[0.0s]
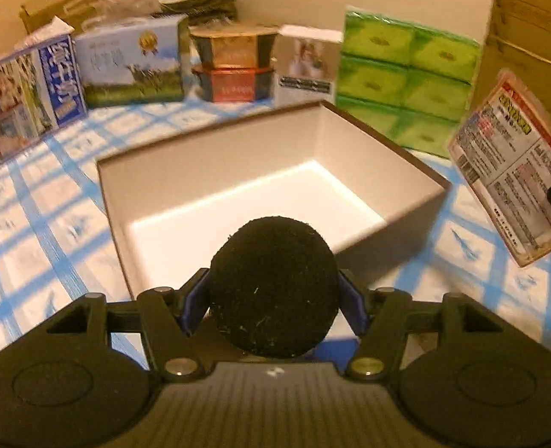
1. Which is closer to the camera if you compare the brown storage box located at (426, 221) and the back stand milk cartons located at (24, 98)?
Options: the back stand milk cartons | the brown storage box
the brown storage box
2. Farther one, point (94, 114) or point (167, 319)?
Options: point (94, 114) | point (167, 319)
point (94, 114)
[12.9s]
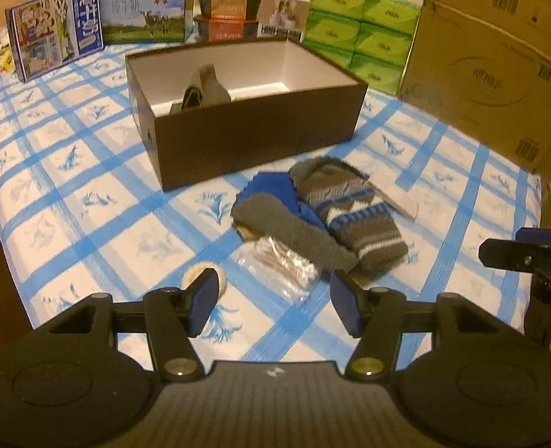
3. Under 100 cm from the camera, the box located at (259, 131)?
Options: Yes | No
Yes
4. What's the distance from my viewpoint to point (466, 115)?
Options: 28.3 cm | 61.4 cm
61.4 cm
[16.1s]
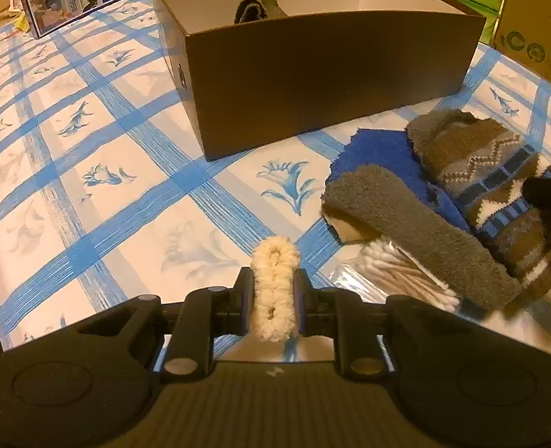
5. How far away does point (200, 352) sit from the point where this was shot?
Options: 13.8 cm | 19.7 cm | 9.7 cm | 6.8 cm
6.8 cm
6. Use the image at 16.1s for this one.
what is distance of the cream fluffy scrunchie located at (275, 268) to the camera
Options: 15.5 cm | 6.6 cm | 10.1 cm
15.5 cm
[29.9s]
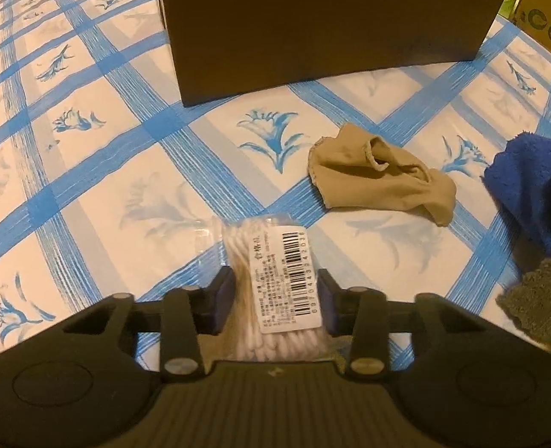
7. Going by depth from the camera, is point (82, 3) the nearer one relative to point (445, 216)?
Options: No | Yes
No
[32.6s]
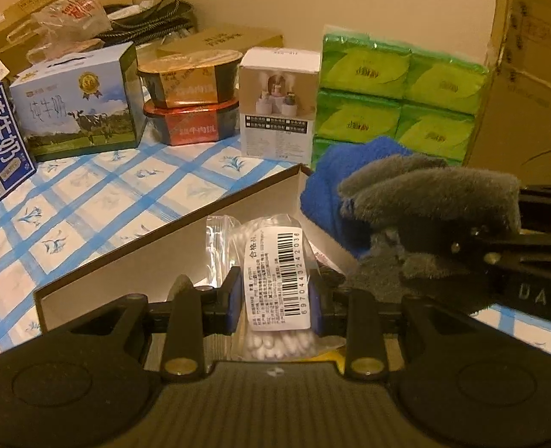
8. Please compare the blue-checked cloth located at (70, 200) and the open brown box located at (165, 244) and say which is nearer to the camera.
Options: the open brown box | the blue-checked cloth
the open brown box
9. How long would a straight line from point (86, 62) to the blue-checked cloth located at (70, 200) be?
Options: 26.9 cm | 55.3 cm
26.9 cm
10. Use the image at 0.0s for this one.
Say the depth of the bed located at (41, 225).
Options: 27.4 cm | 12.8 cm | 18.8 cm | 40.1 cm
40.1 cm
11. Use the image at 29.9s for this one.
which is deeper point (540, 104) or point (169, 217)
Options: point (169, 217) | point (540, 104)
point (540, 104)
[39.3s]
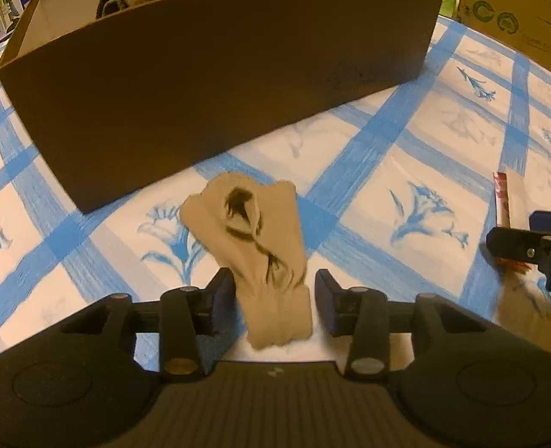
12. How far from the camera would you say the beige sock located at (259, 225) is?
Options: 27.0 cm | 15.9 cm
15.9 cm
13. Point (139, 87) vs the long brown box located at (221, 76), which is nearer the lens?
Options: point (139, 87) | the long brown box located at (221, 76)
point (139, 87)
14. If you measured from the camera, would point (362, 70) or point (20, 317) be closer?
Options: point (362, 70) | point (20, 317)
point (20, 317)
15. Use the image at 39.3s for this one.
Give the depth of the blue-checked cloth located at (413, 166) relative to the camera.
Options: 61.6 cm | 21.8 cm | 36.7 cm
21.8 cm
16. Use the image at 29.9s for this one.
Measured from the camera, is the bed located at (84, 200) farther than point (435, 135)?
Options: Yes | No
No
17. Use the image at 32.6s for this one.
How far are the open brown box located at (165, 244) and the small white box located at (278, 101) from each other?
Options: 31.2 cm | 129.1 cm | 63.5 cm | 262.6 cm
31.2 cm
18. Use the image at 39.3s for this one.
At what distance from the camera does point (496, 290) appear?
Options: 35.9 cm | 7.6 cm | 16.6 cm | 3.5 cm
16.6 cm
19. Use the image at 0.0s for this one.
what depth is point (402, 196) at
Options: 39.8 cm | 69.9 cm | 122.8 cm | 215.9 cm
39.8 cm
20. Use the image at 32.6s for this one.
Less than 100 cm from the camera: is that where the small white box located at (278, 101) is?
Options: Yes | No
Yes
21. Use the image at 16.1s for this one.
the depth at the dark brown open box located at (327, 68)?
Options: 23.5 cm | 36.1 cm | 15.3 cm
23.5 cm
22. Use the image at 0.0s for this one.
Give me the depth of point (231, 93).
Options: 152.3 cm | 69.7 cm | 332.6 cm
69.7 cm
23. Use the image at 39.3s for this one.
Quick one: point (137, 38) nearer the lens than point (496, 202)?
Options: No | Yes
Yes
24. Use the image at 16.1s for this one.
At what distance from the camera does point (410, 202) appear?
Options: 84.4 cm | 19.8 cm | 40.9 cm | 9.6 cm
19.8 cm
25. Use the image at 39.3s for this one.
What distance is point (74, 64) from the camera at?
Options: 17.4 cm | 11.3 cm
11.3 cm
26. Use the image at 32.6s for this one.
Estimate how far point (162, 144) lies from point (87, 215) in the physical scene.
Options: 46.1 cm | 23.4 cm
23.4 cm
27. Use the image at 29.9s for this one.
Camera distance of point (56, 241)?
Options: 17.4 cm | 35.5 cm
17.4 cm
